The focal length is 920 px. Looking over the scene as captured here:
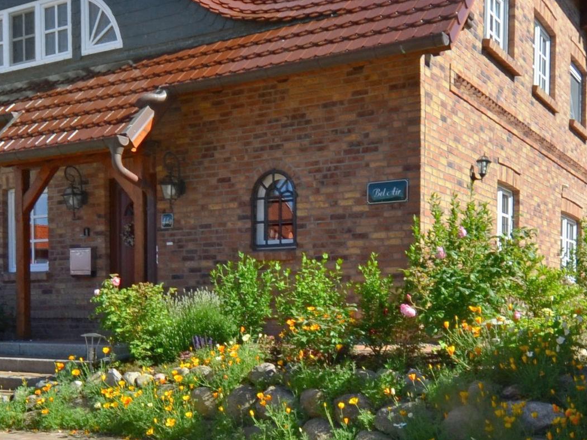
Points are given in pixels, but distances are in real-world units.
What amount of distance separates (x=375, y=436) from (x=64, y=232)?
6.80 metres

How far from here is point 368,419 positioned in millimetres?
7276

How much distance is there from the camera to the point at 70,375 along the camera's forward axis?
30.6ft

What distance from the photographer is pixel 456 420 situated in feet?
22.4

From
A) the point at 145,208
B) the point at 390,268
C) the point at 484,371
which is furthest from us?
the point at 145,208

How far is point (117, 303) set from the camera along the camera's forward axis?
9583mm

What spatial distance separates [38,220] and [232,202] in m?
3.73

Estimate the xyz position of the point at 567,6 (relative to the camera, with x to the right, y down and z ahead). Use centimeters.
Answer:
(451, -353, 1541)

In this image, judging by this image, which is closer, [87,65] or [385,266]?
[385,266]

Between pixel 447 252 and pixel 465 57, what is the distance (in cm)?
329

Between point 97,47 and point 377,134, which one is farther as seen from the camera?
point 97,47

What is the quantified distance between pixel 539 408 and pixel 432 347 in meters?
1.97

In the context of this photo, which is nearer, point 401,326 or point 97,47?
point 401,326

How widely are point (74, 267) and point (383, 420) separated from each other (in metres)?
6.22

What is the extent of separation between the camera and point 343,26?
9.87 meters

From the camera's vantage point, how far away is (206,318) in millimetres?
9259

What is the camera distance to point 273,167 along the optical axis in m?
10.5

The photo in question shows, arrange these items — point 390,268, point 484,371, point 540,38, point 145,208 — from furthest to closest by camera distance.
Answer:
point 540,38 > point 145,208 > point 390,268 > point 484,371

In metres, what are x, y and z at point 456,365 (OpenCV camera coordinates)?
(1.31, 1.17, 7.57)

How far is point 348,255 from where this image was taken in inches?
391

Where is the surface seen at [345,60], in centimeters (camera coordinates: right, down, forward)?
(53, -163, 934)

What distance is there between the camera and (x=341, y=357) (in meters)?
8.32

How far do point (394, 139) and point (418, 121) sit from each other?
0.33 metres
